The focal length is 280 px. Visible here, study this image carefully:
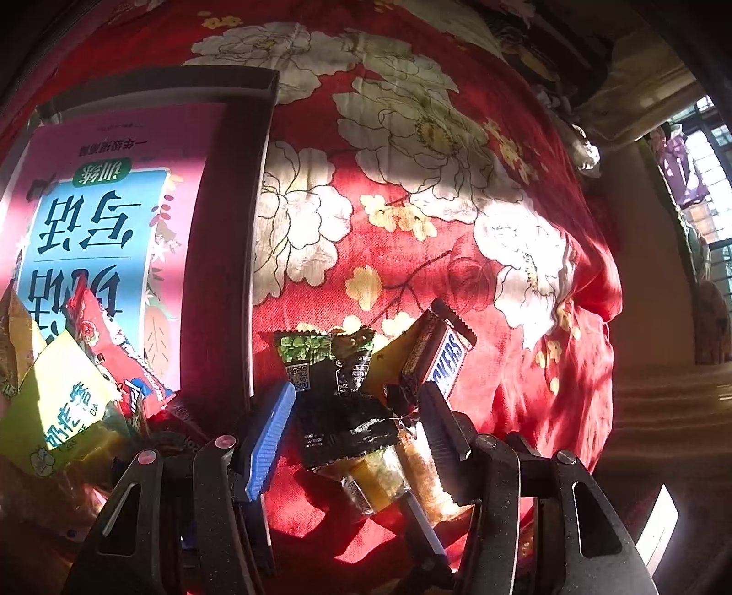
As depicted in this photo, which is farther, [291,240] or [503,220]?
[503,220]

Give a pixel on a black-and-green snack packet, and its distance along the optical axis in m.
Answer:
(339,394), 0.124 m

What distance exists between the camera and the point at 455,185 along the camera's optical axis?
194 mm

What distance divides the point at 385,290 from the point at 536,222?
167 millimetres

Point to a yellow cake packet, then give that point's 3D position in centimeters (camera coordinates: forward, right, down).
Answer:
(384, 475), at (13.3, 1.3, 8.6)

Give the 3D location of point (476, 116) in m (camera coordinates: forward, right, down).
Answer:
(0.240, 0.131, -0.222)

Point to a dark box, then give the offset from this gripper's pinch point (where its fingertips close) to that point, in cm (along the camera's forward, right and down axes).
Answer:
[238,229], offset (0.8, -6.5, -8.0)

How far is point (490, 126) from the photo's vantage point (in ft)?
0.817

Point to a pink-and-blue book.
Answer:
(105, 220)

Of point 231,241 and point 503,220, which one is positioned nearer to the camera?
point 231,241

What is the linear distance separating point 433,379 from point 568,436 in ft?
0.690

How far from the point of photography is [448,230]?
0.566 feet

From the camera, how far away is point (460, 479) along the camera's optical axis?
69 millimetres

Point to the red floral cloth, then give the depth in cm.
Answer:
(458, 206), 18.3 cm

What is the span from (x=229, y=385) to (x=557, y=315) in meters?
0.295

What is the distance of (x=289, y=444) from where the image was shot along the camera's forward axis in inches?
5.34

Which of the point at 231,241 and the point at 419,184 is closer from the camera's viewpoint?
the point at 231,241

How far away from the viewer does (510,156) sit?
0.239 meters

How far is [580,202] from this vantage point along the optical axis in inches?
12.04

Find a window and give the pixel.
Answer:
[708,179]

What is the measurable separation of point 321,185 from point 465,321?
0.411ft

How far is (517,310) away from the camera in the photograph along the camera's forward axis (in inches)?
7.75

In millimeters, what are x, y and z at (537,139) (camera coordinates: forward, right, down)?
(297, 262, -257)
